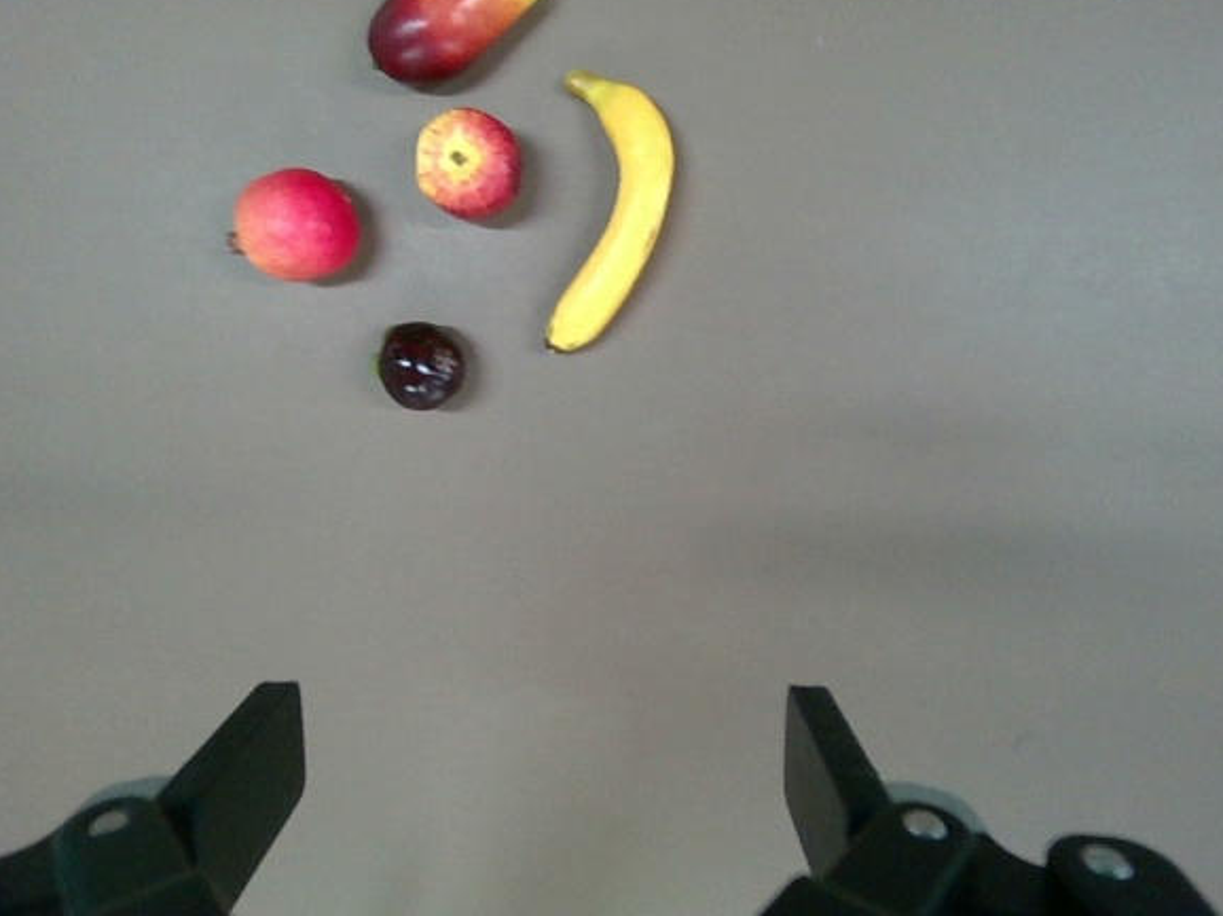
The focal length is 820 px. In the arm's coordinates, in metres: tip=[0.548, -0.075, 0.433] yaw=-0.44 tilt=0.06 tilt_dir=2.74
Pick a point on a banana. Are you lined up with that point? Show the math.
Banana: at (616, 214)
Where the gripper would land: (619, 447)
Offset right in the image ≈ 0.002 m
Offset up in the image ≈ 0.161 m
Image right, in the arm's axes = (cos(yaw), sin(yaw)) = (cos(-0.44), sin(-0.44)) = (0.905, -0.426)
Image up, in the arm's axes = (-sin(yaw), cos(yaw)) = (0.426, 0.905)
Move = offset right × image right + offset up × image up = 0.002 × (0.905, -0.426) + 0.161 × (0.426, 0.905) = (0.070, 0.145) m
Target = tip + move = (0.548, -0.075) + (0.070, 0.145) = (0.618, 0.070) m
Length of the move = √(0.070² + 0.145²) = 0.161 m
Lined up (within 0.02 m)? 0.161 ≥ 0.02, so no
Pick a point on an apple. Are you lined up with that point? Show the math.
Apple: at (470, 166)
Where the gripper would land: (619, 447)
Offset right in the image ≈ -0.089 m
Offset up in the image ≈ 0.190 m
Image right, in the arm's axes = (cos(yaw), sin(yaw)) = (cos(-0.44), sin(-0.44)) = (0.905, -0.426)
Image up, in the arm's axes = (-sin(yaw), cos(yaw)) = (0.426, 0.905)
Move = offset right × image right + offset up × image up = -0.089 × (0.905, -0.426) + 0.190 × (0.426, 0.905) = (0.000, 0.210) m
Target = tip + move = (0.548, -0.075) + (0.000, 0.210) = (0.548, 0.135) m
Length of the move = √(0.000² + 0.210²) = 0.210 m
Lined up (within 0.02 m)? 0.210 ≥ 0.02, so no
